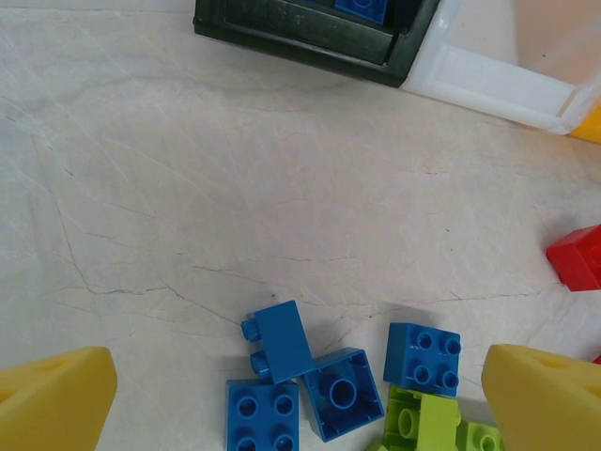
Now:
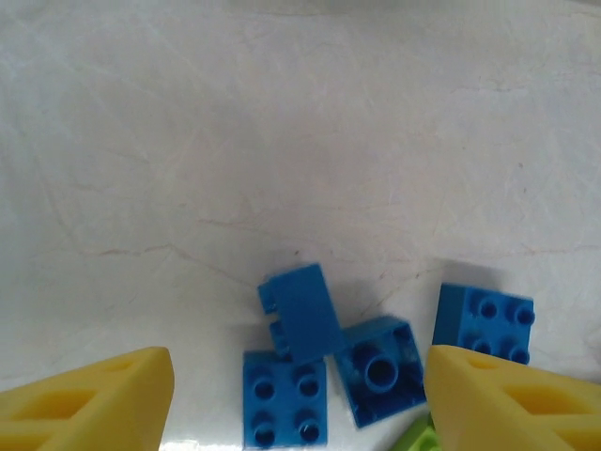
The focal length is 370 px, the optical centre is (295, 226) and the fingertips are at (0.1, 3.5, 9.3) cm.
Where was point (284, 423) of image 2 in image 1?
[262, 437]
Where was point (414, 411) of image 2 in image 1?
[369, 428]
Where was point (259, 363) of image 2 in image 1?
[243, 385]
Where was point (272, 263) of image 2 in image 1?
[252, 304]
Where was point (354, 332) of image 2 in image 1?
[321, 359]
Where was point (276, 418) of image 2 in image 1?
[256, 433]
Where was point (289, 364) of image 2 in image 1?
[268, 385]
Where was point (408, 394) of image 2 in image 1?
[364, 412]
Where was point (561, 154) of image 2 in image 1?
[476, 223]
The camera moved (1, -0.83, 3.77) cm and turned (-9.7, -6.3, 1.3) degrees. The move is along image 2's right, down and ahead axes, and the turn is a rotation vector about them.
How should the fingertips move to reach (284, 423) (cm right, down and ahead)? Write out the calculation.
Match in image 1: (262, 437)
Lens distortion: small
With the camera's turn undone = (262, 437) rotated by (9.7, 6.3, -1.3) degrees = (308, 360)
Disparity in y = 360 - 423 = -63 px
Pixels from centre = 360 - 226 = 134 px
Depth = (focal length · move down - pixels from centre · move ahead) / disparity = (370 · (-0.83) - 134 · 3.77) / (-63) = (-307.1 - 505.18) / (-63) = -812.28 / (-63) = 12.9 cm
Right of the camera = (x - centre x) · depth / focal length = (284 - 295) · 12.9 / 370 = -0.4 cm
Down from the camera = (y - centre y) · depth / focal length = (423 - 226) · 12.9 / 370 = 6.9 cm
Offset = (right, down, depth) - fingertips = (-0.4, 6.9, 12.9) - (0.1, 3.5, 9.3) = (-0.5, 3.4, 3.6) cm
Is that point where the fingertips would close? no
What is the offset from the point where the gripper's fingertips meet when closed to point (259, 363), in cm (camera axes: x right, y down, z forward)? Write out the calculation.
Match in image 1: (243, 385)
Lens distortion: small
With the camera's turn undone = (243, 385) rotated by (9.7, 6.3, -1.3) degrees = (289, 315)
Disparity in y = 315 - 363 = -48 px
Pixels from centre = 315 - 226 = 89 px
Depth = (focal length · move down - pixels from centre · move ahead) / disparity = (370 · (-0.83) - 89 · 3.77) / (-48) = (-307.1 - 335.53) / (-48) = -642.63 / (-48) = 13.4 cm
Right of the camera = (x - centre x) · depth / focal length = (259 - 295) · 13.4 / 370 = -1.3 cm
Down from the camera = (y - centre y) · depth / focal length = (363 - 226) · 13.4 / 370 = 5.0 cm
Offset = (right, down, depth) - fingertips = (-1.3, 5.0, 13.4) - (0.1, 3.5, 9.3) = (-1.4, 1.5, 4.1) cm
Is that point where the fingertips would close? no
